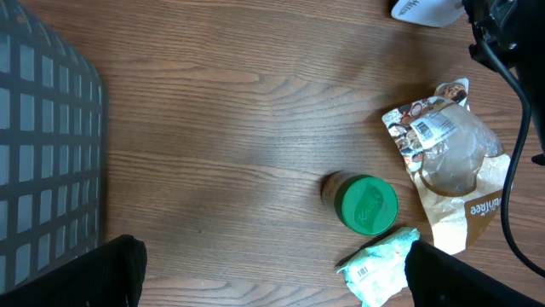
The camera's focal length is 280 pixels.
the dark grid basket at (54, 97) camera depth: 22.2 cm
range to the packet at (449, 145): 34.6 cm
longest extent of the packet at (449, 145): 18.6 cm
